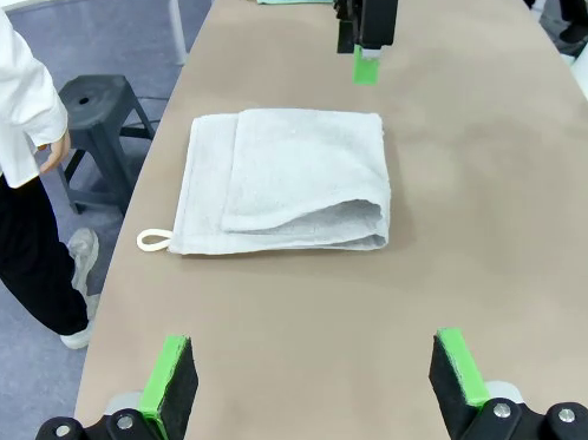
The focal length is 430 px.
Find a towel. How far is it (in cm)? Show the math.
Position in the image: (279, 177)
Edges: (184, 183), (388, 177)
Apparent size = √((388 - 184)² + (183 - 177)²) = 204 px
True size ≈ 20.6 cm
Depth = focal length · true size / apparent size = 430 · 20.6 / 204 = 43.4 cm
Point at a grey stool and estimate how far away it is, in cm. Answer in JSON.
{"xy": [99, 100], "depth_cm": 117.8}
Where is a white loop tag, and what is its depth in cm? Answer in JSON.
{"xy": [152, 232], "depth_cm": 38.6}
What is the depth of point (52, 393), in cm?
108.6
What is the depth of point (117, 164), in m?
1.262
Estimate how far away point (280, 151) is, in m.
0.449
